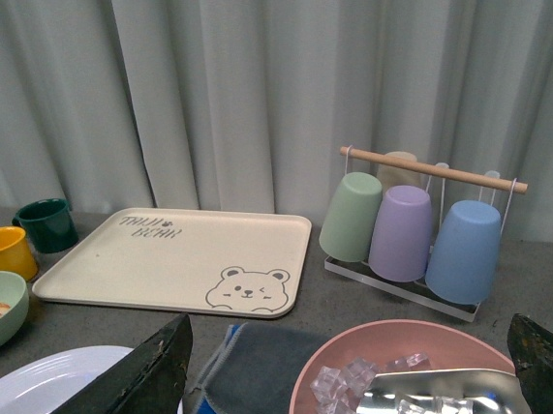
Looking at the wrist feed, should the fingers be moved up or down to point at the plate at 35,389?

Down.

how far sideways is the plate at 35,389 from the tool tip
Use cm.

29.3cm left.

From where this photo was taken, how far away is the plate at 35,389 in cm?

39.4cm.

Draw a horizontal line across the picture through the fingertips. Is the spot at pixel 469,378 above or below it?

Below.

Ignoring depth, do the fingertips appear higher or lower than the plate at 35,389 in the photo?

Higher.

